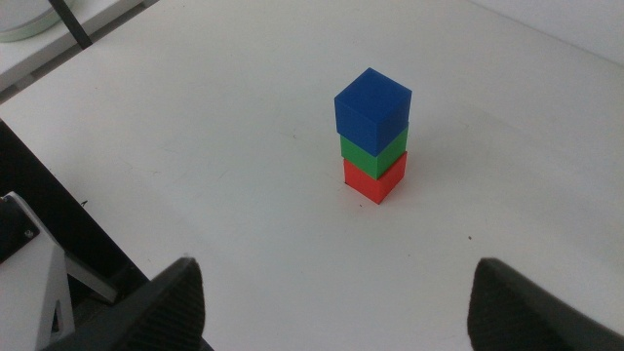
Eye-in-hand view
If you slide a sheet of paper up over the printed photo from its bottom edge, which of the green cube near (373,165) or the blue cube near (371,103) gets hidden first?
the green cube
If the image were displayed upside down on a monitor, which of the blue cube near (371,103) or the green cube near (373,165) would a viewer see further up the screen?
the green cube
